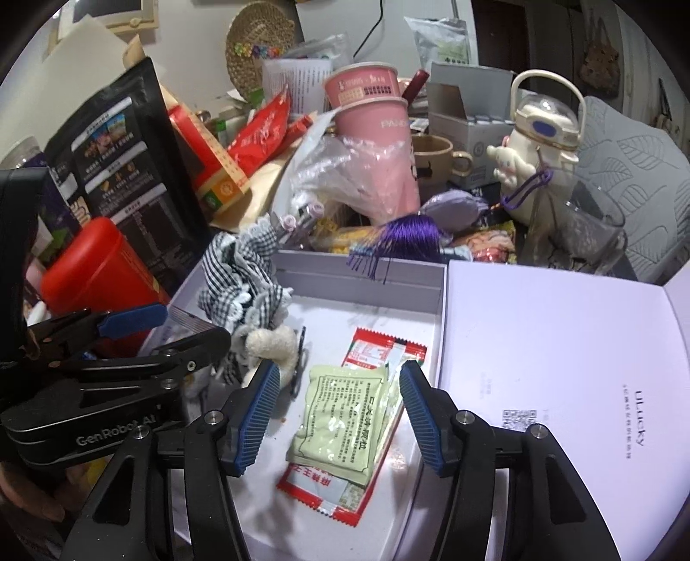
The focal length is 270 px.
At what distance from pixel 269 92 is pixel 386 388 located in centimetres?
43.2

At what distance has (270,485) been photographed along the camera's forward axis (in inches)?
5.69

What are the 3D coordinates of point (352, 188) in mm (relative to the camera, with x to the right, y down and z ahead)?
(10, -84, 198)

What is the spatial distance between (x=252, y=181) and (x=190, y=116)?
4.13 inches

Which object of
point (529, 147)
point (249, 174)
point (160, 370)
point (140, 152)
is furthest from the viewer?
point (249, 174)

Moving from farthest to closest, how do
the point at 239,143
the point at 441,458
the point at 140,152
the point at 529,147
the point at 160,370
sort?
1. the point at 239,143
2. the point at 529,147
3. the point at 140,152
4. the point at 160,370
5. the point at 441,458

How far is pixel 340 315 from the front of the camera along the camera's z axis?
23.0 centimetres

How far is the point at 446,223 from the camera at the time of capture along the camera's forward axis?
208 millimetres

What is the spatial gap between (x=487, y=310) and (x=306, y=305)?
6.13 inches

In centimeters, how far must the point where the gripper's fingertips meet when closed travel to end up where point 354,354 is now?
6.9

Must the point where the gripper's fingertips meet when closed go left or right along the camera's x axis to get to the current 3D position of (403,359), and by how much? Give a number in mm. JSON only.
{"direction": "right", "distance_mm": 45}

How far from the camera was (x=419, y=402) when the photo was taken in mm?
88

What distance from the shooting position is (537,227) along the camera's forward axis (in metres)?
0.17

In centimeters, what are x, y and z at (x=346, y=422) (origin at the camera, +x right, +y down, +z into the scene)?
(0.4, 8.1, 15.6)

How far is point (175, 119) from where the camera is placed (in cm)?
16.9

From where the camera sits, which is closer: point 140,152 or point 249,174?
point 140,152

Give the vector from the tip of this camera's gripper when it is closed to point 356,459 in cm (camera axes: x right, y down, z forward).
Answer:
(0.9, 6.4, 1.0)

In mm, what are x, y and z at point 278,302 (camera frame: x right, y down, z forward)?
(-42, 5, 178)

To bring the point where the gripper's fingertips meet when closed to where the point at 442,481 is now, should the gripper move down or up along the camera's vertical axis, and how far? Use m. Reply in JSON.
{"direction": "down", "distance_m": 0.046}

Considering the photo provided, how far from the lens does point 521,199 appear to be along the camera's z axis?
6.86 inches

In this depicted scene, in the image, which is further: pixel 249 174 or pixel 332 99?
pixel 249 174

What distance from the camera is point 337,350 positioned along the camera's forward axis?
208 mm

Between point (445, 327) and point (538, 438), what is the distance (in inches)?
3.49

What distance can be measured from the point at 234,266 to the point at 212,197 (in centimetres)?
9.5

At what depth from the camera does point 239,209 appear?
246 mm

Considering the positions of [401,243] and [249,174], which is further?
[249,174]

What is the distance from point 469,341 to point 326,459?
0.11 meters
